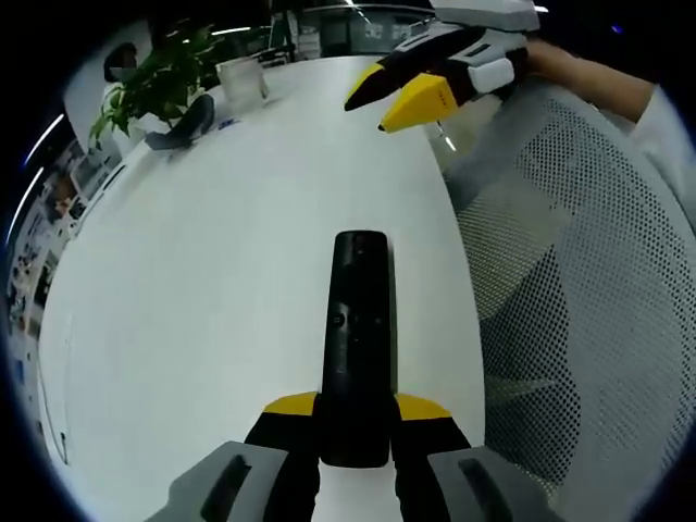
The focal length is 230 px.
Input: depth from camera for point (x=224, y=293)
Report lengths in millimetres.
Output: 158 mm
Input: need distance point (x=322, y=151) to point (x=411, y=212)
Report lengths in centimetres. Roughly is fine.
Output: 14 cm
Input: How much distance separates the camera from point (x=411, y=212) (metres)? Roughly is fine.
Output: 0.19 m
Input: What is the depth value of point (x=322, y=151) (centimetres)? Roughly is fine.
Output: 24 cm
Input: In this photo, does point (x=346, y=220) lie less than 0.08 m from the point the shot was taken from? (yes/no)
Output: no
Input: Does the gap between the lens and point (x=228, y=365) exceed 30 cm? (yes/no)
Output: no
